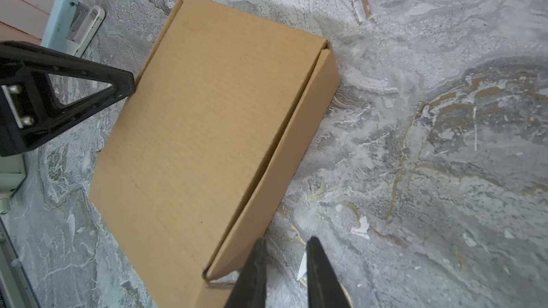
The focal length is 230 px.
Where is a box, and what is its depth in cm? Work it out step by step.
Position in the image: (202, 154)
Edge pixels: (139, 276), (269, 20)
Span in pixels = √((269 - 139)² + (276 - 20)²) = 287 px
Real span ≈ 18.3 cm
Depth = focal length · real span / span in pixels = 230 · 18.3 / 287 = 14.7 cm
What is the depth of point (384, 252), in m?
0.151
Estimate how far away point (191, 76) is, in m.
0.172
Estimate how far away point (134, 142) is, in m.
0.181
